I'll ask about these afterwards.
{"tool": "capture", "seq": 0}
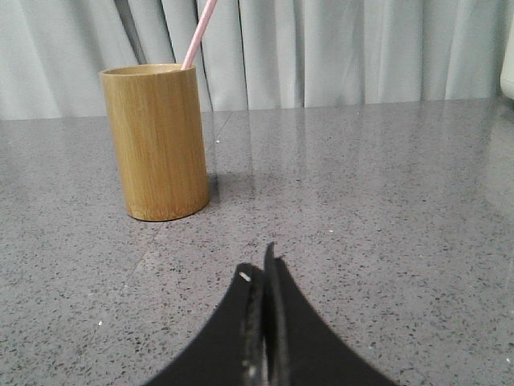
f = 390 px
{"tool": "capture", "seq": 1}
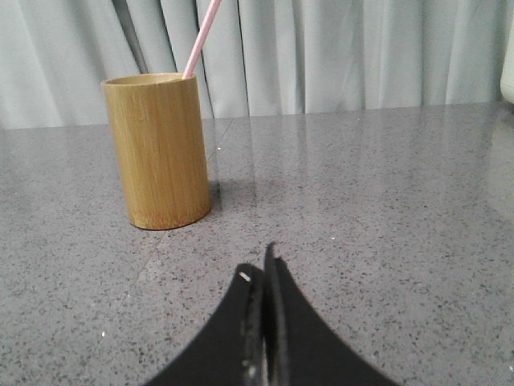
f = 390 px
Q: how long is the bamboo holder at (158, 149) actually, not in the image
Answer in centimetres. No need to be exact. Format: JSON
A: {"estimate_cm": 15}
